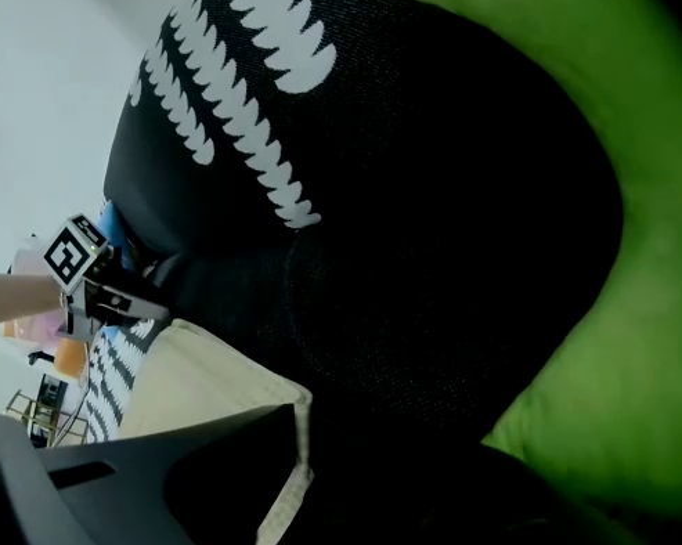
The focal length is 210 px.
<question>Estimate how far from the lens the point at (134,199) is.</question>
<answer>280 mm</answer>
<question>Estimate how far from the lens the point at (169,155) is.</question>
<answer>187 mm</answer>
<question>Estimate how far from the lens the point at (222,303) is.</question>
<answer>215 mm</answer>
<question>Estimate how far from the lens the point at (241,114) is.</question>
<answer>135 mm</answer>
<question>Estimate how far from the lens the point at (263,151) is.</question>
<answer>157 mm</answer>
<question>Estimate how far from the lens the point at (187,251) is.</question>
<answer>325 mm</answer>
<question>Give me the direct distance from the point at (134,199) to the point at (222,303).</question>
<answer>318 mm</answer>
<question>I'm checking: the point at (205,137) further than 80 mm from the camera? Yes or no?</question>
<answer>Yes</answer>
